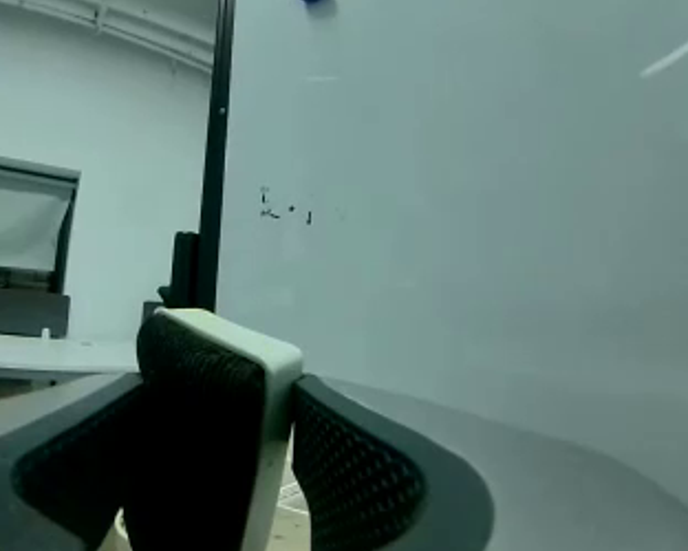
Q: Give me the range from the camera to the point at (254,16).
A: Depth: 265 mm.
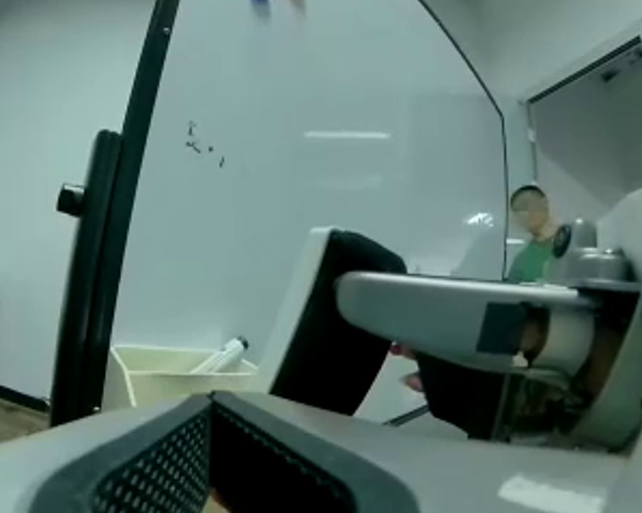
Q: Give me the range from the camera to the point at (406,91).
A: Depth: 560 mm.
